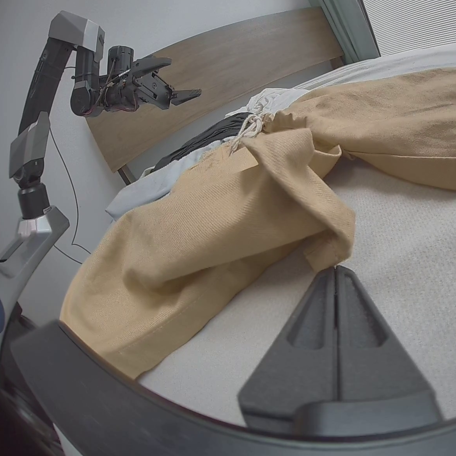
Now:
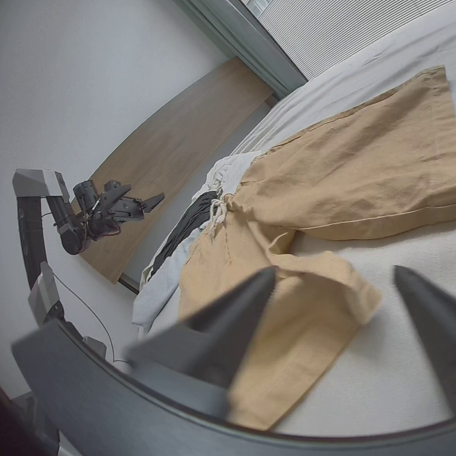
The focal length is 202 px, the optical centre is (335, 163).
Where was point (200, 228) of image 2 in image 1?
[222, 141]
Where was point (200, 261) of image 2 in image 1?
[206, 170]
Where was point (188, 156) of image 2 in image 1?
[237, 80]
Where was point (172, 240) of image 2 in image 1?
[186, 146]
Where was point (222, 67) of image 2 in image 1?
[302, 11]
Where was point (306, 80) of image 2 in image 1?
[381, 55]
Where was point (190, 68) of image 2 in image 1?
[271, 0]
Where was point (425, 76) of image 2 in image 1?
out of view
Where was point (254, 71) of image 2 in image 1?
[332, 28]
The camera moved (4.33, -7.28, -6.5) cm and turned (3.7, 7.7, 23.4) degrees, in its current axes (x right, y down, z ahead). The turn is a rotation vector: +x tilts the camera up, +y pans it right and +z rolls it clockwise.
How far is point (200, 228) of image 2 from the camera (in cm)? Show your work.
In image 1: (222, 141)
Lens distortion: too large to triangulate
Estimated depth ≈ 41.9 cm
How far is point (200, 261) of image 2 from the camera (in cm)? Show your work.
In image 1: (206, 170)
Lens distortion: too large to triangulate
Estimated depth ≈ 32.7 cm
